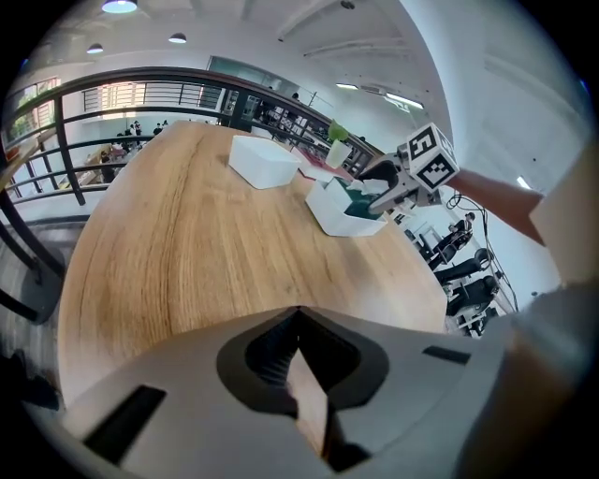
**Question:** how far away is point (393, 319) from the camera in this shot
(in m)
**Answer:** 0.219 m from the camera.

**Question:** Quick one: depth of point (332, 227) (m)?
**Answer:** It's about 0.273 m away.

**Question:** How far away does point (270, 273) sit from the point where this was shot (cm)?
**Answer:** I'd estimate 17.5 cm.

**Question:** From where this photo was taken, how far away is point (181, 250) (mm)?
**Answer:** About 135 mm.

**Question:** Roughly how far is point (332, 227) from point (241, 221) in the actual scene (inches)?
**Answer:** Estimated: 6.6 in.

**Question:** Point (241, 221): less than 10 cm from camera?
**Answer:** No

